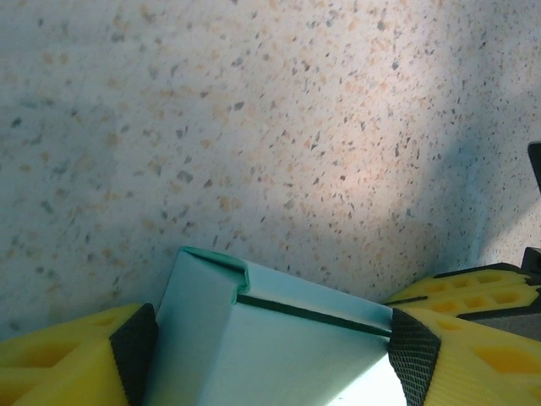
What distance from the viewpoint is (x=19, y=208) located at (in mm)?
78

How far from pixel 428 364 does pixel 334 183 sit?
7.3 centimetres

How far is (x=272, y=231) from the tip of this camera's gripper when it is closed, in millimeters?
35

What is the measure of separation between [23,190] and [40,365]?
0.040m

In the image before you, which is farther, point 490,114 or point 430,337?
point 490,114

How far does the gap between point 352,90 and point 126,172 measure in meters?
0.089

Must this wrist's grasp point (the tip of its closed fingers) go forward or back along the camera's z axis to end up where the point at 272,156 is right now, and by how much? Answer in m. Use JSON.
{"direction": "forward", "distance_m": 0.021}

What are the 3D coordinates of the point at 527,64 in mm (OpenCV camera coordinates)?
(161, -86, 204)

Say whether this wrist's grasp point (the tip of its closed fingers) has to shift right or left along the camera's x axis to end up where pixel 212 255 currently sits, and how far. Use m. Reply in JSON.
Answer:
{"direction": "left", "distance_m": 0.017}

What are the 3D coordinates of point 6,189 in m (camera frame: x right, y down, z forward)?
(-0.062, -0.003, 0.076)

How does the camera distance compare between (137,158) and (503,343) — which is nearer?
(503,343)

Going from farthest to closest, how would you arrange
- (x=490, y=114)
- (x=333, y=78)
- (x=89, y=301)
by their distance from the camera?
1. (x=490, y=114)
2. (x=333, y=78)
3. (x=89, y=301)

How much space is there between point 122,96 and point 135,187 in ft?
0.080

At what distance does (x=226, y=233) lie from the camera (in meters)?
0.108

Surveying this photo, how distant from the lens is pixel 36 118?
0.077 metres

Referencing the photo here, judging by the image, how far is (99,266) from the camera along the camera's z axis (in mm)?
89

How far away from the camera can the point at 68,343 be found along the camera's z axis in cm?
6.9

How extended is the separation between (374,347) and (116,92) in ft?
0.343

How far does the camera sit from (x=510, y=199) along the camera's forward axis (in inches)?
8.64

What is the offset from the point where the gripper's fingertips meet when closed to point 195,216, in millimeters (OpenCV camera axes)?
(-24, -30, 9)

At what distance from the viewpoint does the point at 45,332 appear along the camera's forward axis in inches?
2.84

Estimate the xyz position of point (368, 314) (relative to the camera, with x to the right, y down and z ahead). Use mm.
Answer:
(29, 33, 98)

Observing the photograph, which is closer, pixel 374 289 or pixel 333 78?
pixel 333 78

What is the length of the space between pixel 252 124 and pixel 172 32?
1.37 inches

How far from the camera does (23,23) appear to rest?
0.073 meters

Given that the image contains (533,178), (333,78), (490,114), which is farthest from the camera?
(533,178)

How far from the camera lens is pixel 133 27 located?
0.279 feet
